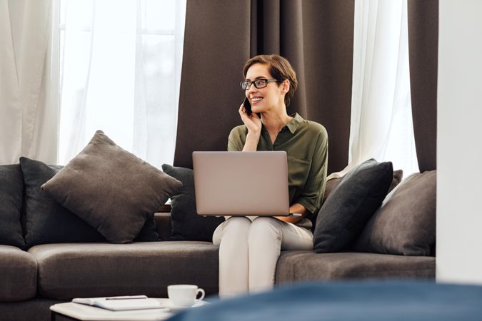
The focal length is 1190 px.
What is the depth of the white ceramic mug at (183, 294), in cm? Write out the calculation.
Edges: (167, 296), (205, 294)
Physical size ≈ 11.3 cm
Size in pixels = √((205 − 167)² + (296 − 294)²) = 38 px
Distance from the camera = focal length × physical size ÷ size in pixels = 1190 × 11.3 ÷ 38 = 353.9 cm
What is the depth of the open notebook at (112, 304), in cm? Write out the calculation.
Edges: (74, 302), (157, 298)
Physical size ≈ 25.7 cm
Size in pixels = √((157 − 74)² + (302 − 298)²) = 83 px
Distance from the camera = focal length × physical size ÷ size in pixels = 1190 × 25.7 ÷ 83 = 368.5 cm
